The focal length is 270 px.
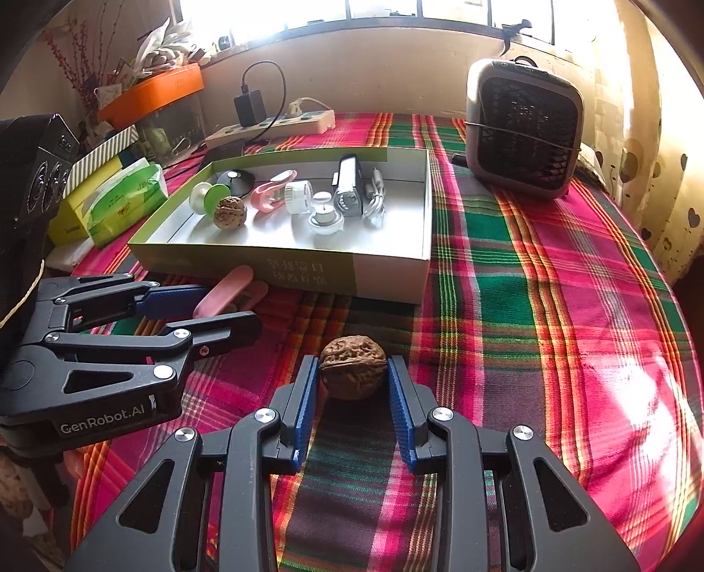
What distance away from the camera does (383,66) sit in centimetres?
38.9

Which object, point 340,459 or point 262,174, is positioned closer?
point 340,459

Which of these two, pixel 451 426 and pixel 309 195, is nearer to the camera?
pixel 451 426

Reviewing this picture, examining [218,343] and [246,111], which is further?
[246,111]

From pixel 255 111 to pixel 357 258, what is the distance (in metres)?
0.441

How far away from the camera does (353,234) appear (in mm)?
193

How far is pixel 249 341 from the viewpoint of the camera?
0.133 meters

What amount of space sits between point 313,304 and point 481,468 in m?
0.124

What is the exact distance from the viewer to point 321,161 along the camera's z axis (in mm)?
238

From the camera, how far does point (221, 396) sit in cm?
12.5

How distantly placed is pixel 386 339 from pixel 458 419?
6.8 centimetres

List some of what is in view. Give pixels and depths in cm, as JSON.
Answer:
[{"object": "brown walnut", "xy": [352, 374], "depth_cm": 10.8}]

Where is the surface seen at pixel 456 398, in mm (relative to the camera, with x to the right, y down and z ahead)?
(50, 49, 114)

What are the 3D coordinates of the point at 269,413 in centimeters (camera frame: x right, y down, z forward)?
(-2.6, 3.8, 7.8)

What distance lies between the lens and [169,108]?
1.261ft

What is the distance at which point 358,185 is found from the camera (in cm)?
19.9

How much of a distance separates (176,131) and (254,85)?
0.208 meters

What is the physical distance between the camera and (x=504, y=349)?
0.126 metres
